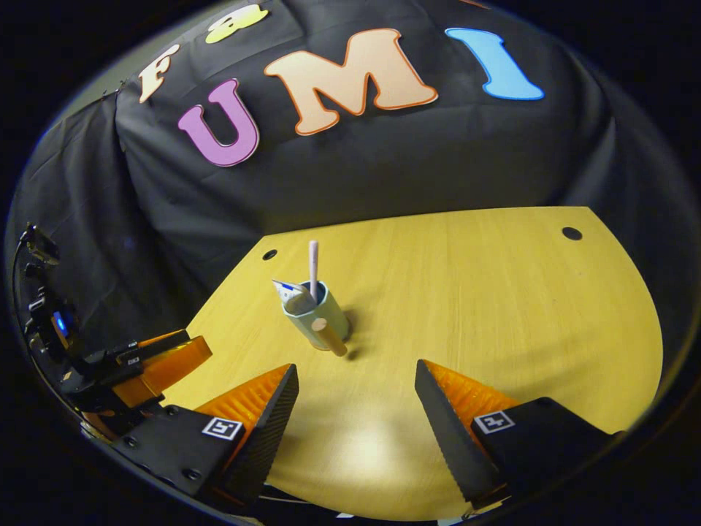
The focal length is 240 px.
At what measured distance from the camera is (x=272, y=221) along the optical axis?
2.394 ft

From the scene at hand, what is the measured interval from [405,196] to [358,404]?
1.781 ft

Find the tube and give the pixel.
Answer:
[287, 292]

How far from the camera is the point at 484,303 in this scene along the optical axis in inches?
12.75

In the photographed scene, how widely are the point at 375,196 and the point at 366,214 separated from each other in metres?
0.068

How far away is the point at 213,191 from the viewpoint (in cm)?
65.8

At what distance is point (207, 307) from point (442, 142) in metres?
0.816

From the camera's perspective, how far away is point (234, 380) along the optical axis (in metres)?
0.362

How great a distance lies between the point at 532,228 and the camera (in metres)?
0.409

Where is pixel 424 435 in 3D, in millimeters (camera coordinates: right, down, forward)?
(89, 237, 198)

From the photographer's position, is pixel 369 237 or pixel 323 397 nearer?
pixel 323 397

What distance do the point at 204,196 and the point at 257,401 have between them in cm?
80.9

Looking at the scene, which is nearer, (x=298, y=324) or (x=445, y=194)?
(x=298, y=324)

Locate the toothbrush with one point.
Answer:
(313, 266)

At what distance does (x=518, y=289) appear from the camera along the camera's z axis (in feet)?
1.024

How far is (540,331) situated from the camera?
0.237 meters

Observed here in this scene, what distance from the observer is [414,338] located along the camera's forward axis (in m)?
0.329

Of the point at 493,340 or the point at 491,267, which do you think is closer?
the point at 493,340

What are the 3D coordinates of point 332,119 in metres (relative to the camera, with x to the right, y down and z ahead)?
(-0.044, -0.387, 0.457)
